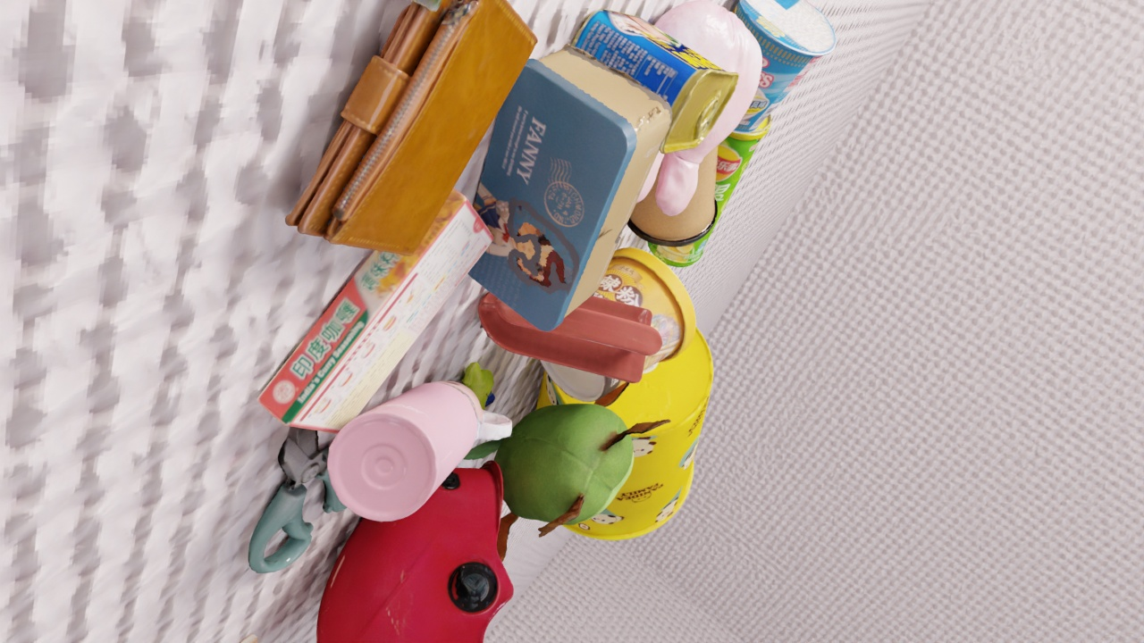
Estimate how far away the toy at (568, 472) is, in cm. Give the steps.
Opposite edges: (502, 494), (669, 420)
True size parallel to the image plane ≈ 17.2 cm
Size in the image = √((669 − 502)² + (494 − 420)²) = 183 px
Focal length ≈ 820 px
Distance = focal length × true size / size in the image = 820 × 17.2 / 183 = 77.1 cm
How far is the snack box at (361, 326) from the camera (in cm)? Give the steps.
Opposite edges: (466, 198), (290, 426)
True size parallel to the image plane ≈ 16.8 cm
Size in the image = √((466 − 290)² + (426 − 198)²) = 288 px
Distance = focal length × true size / size in the image = 820 × 16.8 / 288 = 47.8 cm
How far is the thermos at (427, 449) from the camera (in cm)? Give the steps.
Opposite edges: (339, 501), (474, 391)
True size parallel to the image plane ≈ 12.0 cm
Size in the image = √((474 − 339)² + (501 − 391)²) = 174 px
Distance = focal length × true size / size in the image = 820 × 12.0 / 174 = 56.6 cm
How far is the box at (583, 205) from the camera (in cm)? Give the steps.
Opposite edges: (607, 66), (502, 301)
True size parallel to the image plane ≈ 15.9 cm
Size in the image = √((607 − 502)² + (301 − 66)²) = 257 px
Distance = focal length × true size / size in the image = 820 × 15.9 / 257 = 50.7 cm
